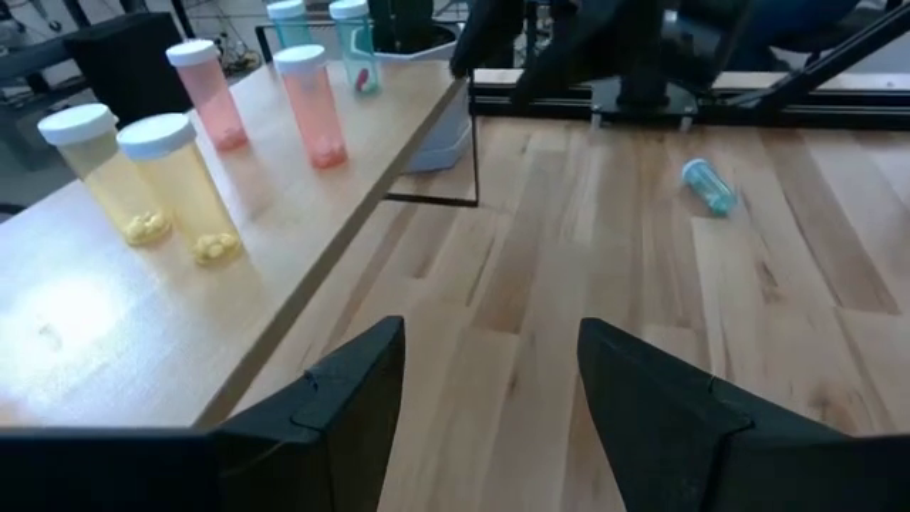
If the picture stays fixed, which way must the frame move to put the pink bottle at <194, 54> in the centre, left or right?
left

In a sideways sweep starting at the far left edge of the camera view, does the gripper line up with the pink bottle at <194, 54> before or after its current spot?
before

